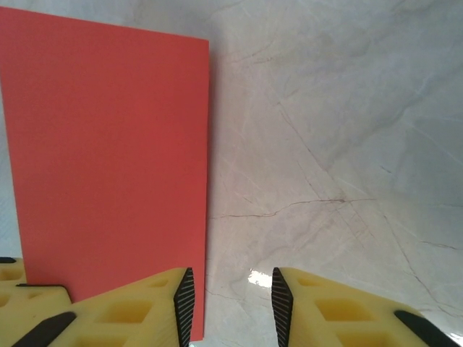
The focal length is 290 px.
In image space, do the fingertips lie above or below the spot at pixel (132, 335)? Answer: above
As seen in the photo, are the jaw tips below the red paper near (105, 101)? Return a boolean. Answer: true
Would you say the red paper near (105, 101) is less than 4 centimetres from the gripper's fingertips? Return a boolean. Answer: false
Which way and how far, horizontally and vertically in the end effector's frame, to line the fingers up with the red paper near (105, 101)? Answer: left 6.3 centimetres, then up 4.3 centimetres
